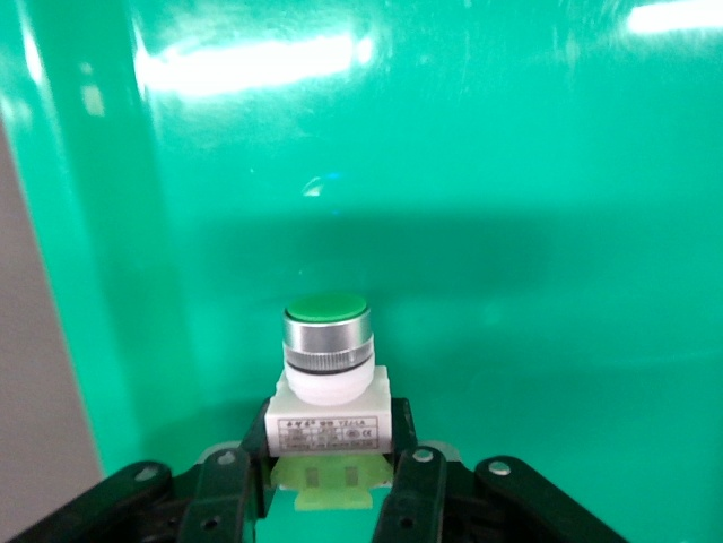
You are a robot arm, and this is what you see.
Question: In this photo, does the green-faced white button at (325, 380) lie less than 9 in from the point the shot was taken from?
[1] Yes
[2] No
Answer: 1

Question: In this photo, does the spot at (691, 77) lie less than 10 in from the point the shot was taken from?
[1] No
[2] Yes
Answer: 2

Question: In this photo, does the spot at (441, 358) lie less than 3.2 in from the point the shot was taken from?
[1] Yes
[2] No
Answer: 2

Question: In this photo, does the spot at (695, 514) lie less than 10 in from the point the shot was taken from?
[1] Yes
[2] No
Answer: 1

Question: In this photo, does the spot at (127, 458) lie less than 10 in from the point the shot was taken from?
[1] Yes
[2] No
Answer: 1

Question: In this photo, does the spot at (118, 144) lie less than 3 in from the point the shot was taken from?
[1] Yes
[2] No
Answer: 2

